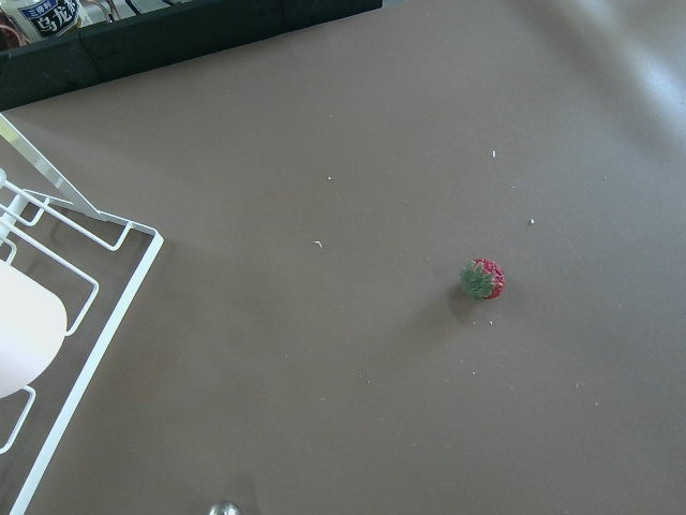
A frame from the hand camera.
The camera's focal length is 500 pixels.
**What's the z-distance of the spot at pixel (x=330, y=44) from the camera (cm)?**
49.4 centimetres.

**What is the distance between the camera and the spot at pixel (x=172, y=43) (cm)?**
47.2 centimetres.

**whats closer to the camera the spot at pixel (x=316, y=443) or the spot at pixel (x=175, y=117)**
The spot at pixel (x=316, y=443).

